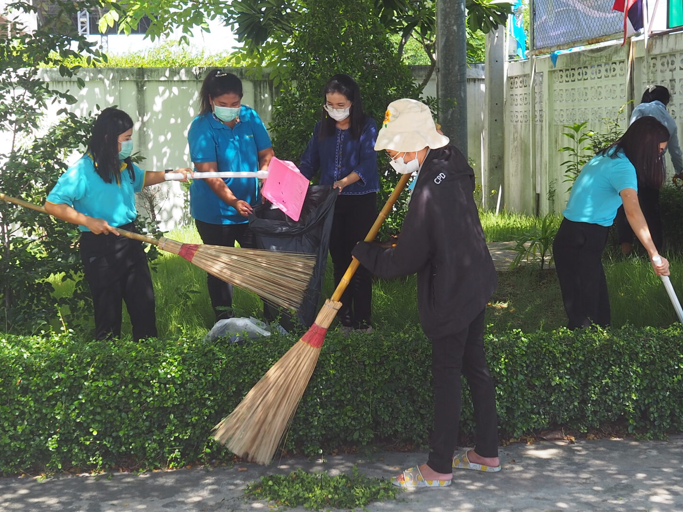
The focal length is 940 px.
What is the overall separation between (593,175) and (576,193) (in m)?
0.15

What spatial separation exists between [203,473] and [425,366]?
119 centimetres

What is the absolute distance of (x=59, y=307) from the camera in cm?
688

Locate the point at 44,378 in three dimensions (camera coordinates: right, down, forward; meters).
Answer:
(-1.40, 0.57, 4.47)

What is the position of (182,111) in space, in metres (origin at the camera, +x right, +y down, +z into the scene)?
(-1.96, -1.78, 11.59)

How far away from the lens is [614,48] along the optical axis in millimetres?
10172

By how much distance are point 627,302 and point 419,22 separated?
434 cm

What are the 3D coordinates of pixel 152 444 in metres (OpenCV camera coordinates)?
(-0.90, 0.89, 4.49)

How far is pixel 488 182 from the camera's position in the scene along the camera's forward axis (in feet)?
42.0

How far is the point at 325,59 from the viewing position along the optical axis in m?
7.47

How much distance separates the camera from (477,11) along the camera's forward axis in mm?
9618

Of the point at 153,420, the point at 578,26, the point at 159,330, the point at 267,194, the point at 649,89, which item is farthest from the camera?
the point at 578,26

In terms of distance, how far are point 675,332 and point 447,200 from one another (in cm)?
176

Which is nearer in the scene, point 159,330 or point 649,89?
point 159,330

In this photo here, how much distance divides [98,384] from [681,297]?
449 cm

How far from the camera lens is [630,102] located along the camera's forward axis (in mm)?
9587

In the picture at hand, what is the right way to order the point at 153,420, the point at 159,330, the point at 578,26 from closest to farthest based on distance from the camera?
the point at 153,420
the point at 159,330
the point at 578,26

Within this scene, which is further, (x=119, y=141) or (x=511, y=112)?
(x=511, y=112)

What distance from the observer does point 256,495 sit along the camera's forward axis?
13.8 feet

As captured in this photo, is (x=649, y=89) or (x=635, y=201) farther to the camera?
(x=649, y=89)

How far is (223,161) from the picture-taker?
5.80m

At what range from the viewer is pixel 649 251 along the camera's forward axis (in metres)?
5.03

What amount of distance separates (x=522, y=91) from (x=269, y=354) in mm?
8941
